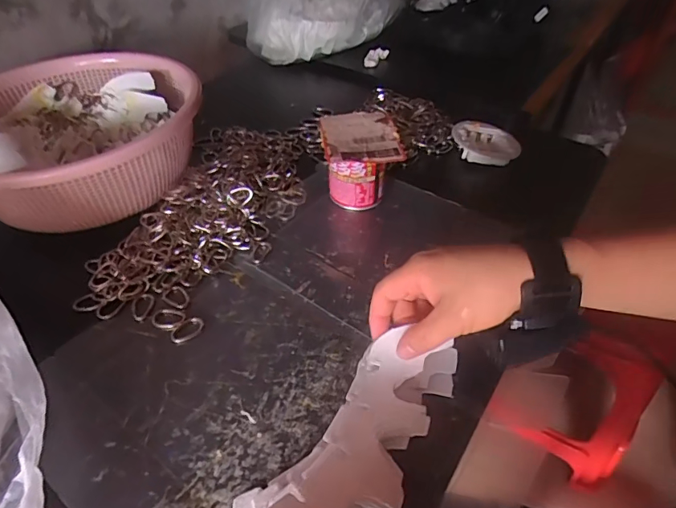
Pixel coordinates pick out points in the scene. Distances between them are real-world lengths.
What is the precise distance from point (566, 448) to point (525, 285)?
853mm

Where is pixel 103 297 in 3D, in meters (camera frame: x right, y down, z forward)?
(-0.217, 0.040, 0.428)

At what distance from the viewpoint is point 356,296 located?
0.429 meters

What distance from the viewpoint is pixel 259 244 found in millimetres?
484

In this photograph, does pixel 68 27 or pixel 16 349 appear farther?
pixel 68 27

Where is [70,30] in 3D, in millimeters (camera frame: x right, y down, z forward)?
(-390, -324, 674)

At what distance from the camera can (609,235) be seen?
86.42 inches

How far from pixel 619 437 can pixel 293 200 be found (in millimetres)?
870

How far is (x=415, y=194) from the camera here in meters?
0.551

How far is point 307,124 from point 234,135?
0.103m

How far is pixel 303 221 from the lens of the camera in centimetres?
50.6

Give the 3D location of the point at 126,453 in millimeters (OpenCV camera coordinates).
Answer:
(-150, 141, 328)

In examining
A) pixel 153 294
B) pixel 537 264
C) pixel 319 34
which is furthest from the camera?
pixel 319 34

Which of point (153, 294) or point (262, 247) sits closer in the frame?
point (153, 294)

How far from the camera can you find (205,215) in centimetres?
48.1

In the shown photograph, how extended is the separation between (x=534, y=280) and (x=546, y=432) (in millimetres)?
822

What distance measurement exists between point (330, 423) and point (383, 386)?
51mm

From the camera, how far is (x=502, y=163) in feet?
1.909

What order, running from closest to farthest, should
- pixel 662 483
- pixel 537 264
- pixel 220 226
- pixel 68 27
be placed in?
pixel 537 264 → pixel 220 226 → pixel 68 27 → pixel 662 483

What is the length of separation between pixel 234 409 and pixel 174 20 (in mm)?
736

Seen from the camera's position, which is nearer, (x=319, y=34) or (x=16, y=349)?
(x=16, y=349)

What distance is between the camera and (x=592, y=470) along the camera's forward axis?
3.206 feet

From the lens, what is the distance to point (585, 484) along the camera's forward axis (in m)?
1.017
